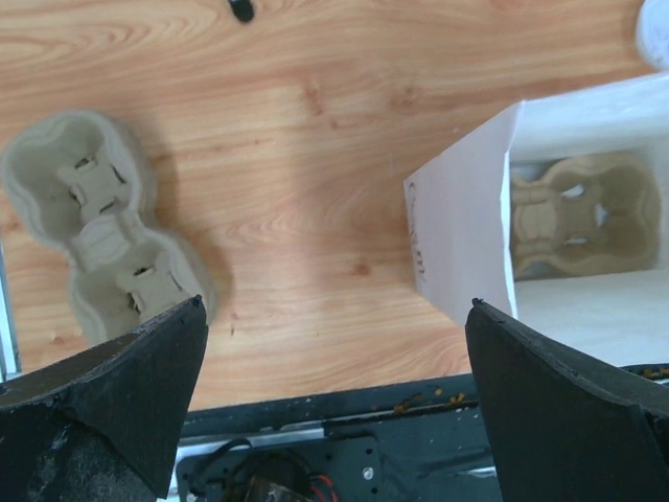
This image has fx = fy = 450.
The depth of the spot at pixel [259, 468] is 0.420 m.
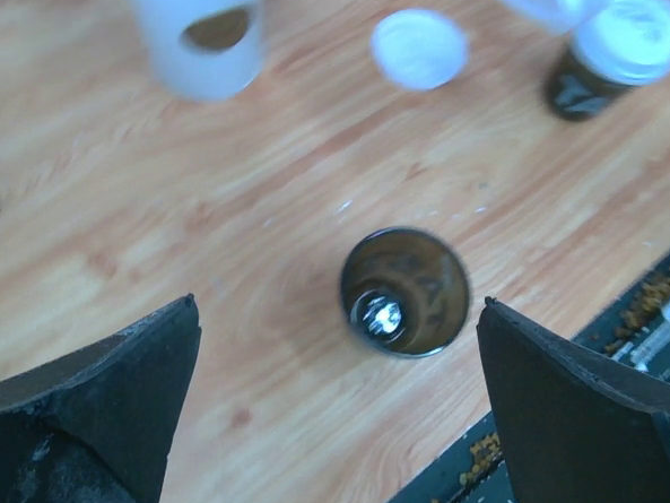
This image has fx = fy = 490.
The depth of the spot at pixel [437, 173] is 0.458 m.
